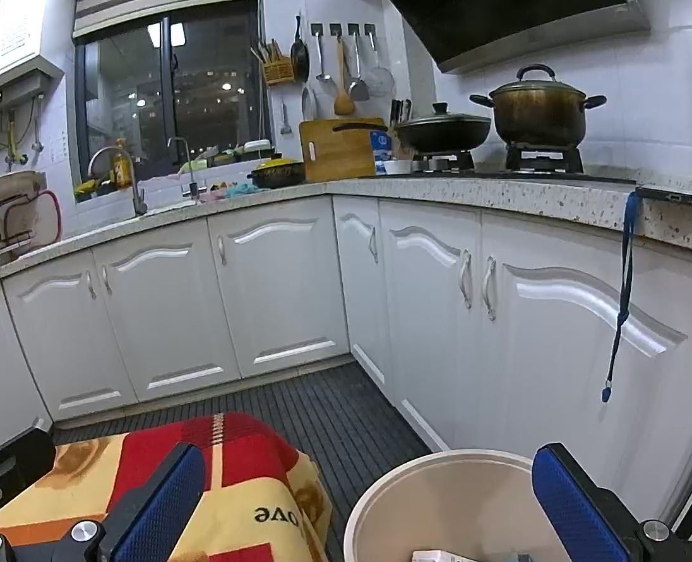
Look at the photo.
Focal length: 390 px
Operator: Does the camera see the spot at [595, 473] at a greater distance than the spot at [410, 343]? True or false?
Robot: False
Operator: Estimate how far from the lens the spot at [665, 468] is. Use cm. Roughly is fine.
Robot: 29 cm
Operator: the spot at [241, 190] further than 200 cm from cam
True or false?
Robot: False
